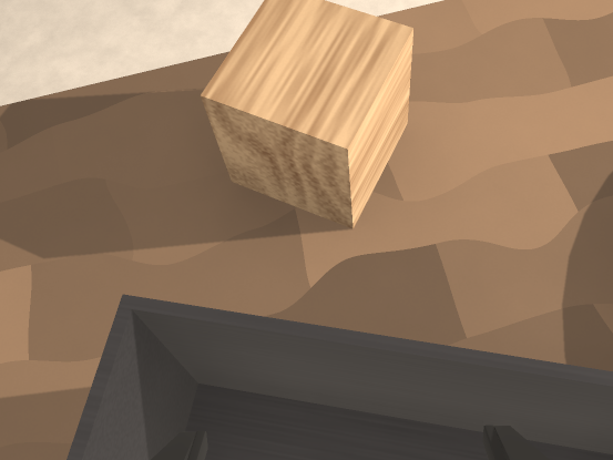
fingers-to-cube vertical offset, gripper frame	up 2 in
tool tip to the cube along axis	5 in
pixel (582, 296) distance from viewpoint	10 in
